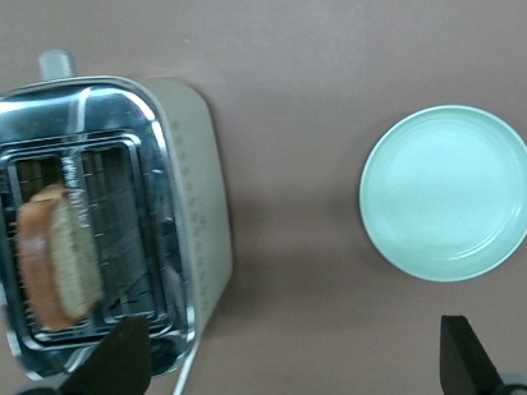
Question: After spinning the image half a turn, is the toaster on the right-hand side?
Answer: Yes

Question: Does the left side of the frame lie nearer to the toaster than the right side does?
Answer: Yes

